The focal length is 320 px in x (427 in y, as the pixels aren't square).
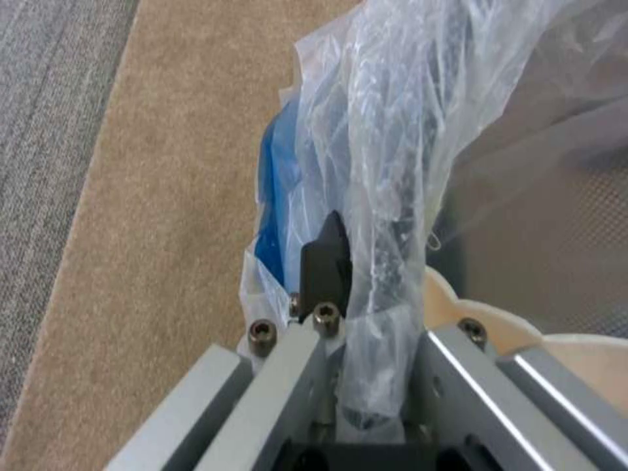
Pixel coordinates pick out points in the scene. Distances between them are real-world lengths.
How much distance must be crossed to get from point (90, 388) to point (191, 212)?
0.19 metres

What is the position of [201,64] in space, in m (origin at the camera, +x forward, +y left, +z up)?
(0.507, 0.178, 0.208)

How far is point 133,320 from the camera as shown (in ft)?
1.22

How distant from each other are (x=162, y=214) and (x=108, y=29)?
28.7 centimetres

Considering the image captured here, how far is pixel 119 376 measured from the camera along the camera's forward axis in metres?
0.35

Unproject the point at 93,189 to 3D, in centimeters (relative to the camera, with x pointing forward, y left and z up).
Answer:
(42.0, 29.2, 4.8)

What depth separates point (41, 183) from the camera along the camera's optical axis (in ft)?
1.38

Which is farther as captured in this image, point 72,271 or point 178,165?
point 178,165

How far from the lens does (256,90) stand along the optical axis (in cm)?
50.3

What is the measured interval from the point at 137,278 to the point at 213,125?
19.5 centimetres

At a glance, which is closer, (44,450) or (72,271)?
(44,450)

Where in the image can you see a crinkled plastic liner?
(392,131)

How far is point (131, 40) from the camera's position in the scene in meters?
0.51

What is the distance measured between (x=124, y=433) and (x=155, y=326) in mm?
88

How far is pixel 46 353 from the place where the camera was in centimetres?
35.1

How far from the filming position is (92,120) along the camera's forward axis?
0.46m

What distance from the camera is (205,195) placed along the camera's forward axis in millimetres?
434

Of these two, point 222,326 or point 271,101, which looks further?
point 271,101
